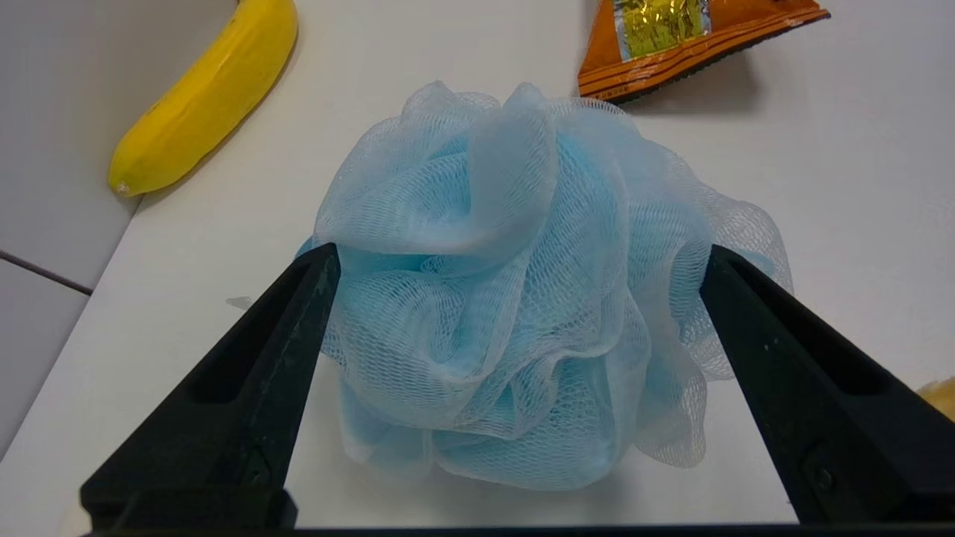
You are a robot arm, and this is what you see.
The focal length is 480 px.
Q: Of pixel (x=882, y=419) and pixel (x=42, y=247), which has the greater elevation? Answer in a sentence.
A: Pixel (x=882, y=419) is higher.
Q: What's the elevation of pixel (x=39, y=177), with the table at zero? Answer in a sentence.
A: Its height is 6.2 cm.
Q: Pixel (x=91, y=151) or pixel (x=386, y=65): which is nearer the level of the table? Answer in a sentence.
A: Pixel (x=386, y=65) is lower.
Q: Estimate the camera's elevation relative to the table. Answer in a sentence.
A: The camera is at 20.5 cm.
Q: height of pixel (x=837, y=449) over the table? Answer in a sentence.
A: It's 11.6 cm up.
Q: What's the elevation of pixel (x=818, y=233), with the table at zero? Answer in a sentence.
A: Its height is 0.0 cm.
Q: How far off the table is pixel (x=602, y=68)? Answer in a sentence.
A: Its height is 1.8 cm.
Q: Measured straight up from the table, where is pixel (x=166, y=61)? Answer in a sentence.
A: Its height is 3.6 cm.
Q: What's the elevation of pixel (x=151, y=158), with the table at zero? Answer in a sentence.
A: It's 2.7 cm up.
